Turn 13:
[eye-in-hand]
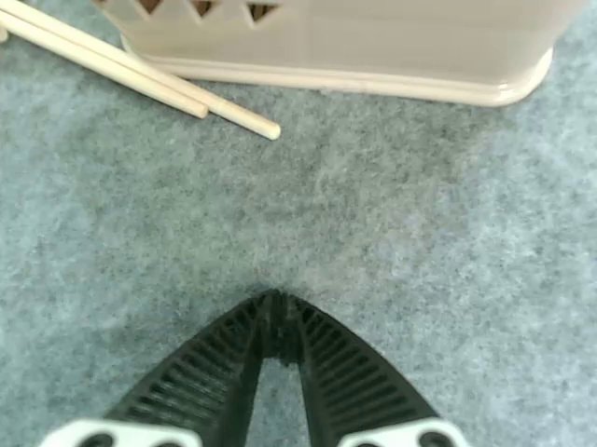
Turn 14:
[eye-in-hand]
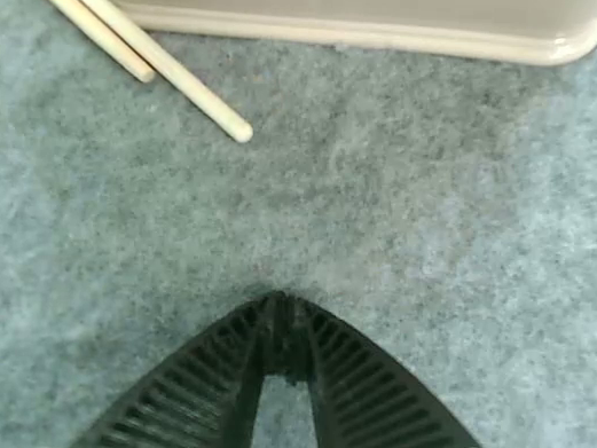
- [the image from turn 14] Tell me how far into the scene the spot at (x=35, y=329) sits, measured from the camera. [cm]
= 15.5
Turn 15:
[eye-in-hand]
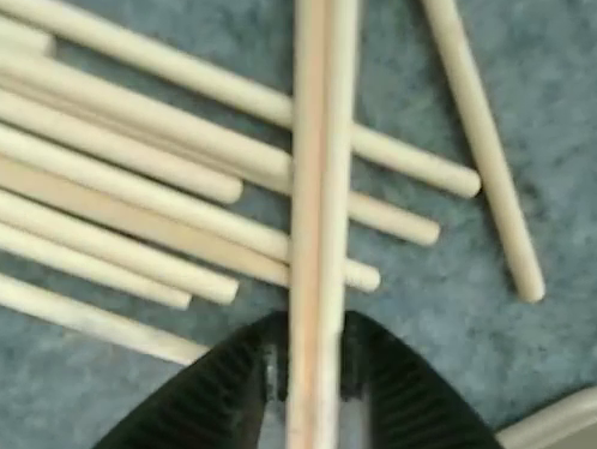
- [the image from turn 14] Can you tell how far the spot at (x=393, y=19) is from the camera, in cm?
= 14.9
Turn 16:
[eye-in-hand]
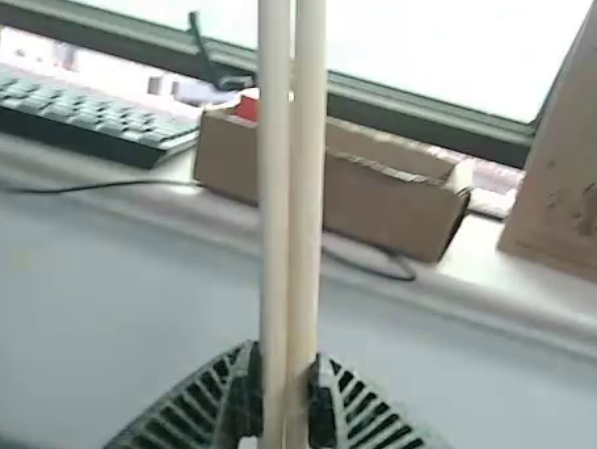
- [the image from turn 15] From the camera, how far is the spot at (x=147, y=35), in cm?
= 12.2
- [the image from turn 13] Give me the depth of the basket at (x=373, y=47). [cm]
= 14.3
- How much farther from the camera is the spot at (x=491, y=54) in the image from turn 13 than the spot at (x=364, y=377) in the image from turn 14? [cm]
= 3.6
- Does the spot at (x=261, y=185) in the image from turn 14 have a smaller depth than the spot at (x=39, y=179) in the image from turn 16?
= Yes
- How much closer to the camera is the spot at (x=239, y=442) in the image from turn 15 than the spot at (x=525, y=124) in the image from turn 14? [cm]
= 4.9
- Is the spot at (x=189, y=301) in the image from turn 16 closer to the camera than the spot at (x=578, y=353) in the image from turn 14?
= No
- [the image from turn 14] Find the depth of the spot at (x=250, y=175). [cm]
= 15.3
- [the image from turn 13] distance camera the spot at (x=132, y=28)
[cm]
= 15.6
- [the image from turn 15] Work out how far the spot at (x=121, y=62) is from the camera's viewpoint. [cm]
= 12.2
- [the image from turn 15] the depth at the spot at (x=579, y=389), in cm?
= 15.2
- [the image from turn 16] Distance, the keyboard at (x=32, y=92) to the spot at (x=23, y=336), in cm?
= 19.9
